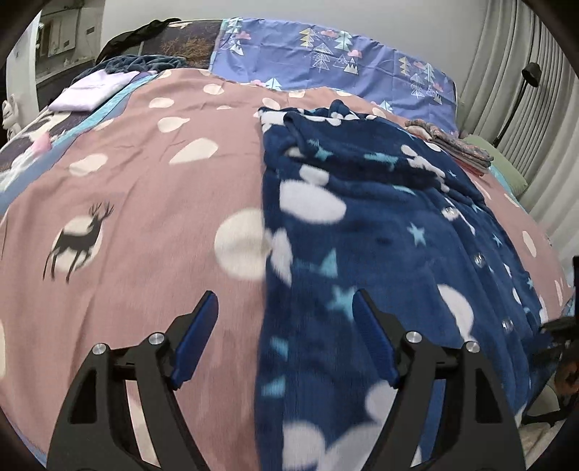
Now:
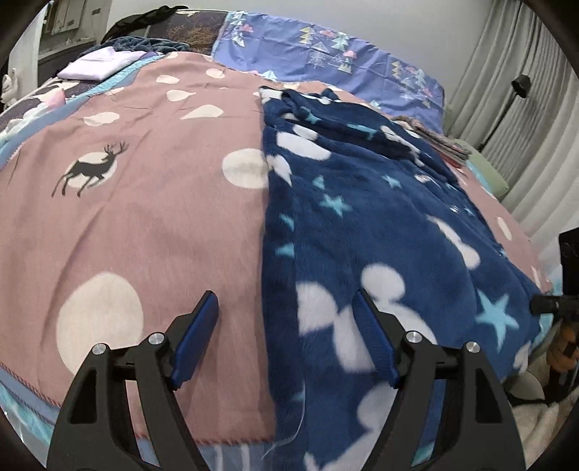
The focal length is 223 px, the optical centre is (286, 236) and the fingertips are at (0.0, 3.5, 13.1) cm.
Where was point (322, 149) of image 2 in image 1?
[335, 199]
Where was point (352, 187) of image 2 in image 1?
[372, 258]
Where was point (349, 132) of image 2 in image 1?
[366, 165]
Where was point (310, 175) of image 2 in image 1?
[320, 252]
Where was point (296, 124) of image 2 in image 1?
[303, 164]
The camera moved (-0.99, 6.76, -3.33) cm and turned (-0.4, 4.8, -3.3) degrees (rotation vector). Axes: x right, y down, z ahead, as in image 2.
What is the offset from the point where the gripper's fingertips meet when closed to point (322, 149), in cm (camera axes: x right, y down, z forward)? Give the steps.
In image 1: (335, 199)
Lens distortion: too large to triangulate
Depth by eye ≈ 24.1 cm
Right of the camera ≈ 4.1 cm
Down from the camera ≈ -10.0 cm
Offset = (right, down, depth) - fingertips = (4.1, -10.0, 24.1) - (0.0, 3.5, 13.1) = (4.1, -13.5, 11.0) cm
Between the fingers? no
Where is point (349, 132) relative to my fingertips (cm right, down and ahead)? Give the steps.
In image 1: (366, 165)
Lens distortion: too large to triangulate
Depth by eye ≈ 29.3 cm
Right of the camera ≈ 9.3 cm
Down from the camera ≈ -15.2 cm
Offset = (right, down, depth) - fingertips = (9.3, -15.2, 29.3) - (0.0, 3.5, 13.1) = (9.3, -18.7, 16.2) cm
Between the fingers? no
